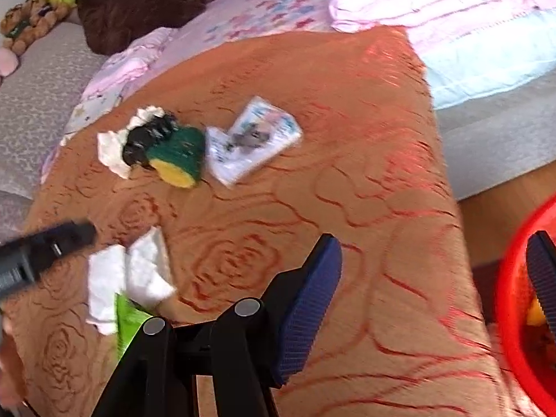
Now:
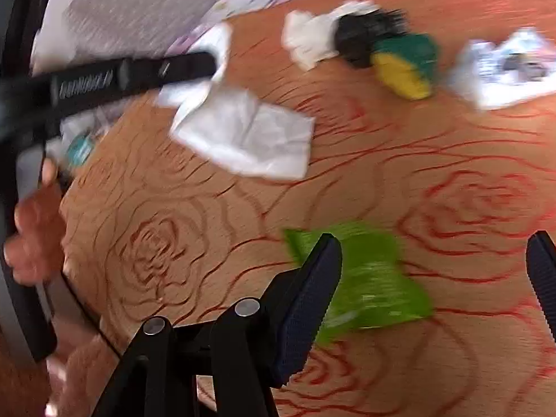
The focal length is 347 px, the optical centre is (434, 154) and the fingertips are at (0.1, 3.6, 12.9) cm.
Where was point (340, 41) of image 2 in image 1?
[126, 156]
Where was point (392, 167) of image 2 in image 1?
[175, 250]
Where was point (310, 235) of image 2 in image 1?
[133, 315]
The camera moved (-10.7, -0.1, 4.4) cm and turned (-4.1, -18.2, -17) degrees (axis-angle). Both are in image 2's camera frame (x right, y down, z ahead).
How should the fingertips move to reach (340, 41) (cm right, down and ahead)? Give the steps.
In image 1: (126, 156)
Lens distortion: too large to triangulate
Estimated depth ≈ 24.3 cm
Right of the camera ≈ -7.0 cm
Down from the camera ≈ -8.4 cm
Offset = (right, down, depth) - fingertips = (-7.0, -8.4, 24.3) - (0.1, 3.6, 12.9) = (-7.1, -12.0, 11.4) cm
Is that point where the fingertips would close? no
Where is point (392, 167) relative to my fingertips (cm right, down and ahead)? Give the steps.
In image 1: (175, 250)
Lens distortion: too large to triangulate
Estimated depth ≈ 20.7 cm
Right of the camera = (x - centre x) · depth / focal length = (392 - 434) · 20.7 / 347 = -2.5 cm
Down from the camera = (y - centre y) · depth / focal length = (167 - 154) · 20.7 / 347 = 0.8 cm
Offset = (right, down, depth) - fingertips = (-2.5, 0.8, 20.7) - (0.1, 3.6, 12.9) = (-2.6, -2.8, 7.8) cm
Is that point where the fingertips would close? no
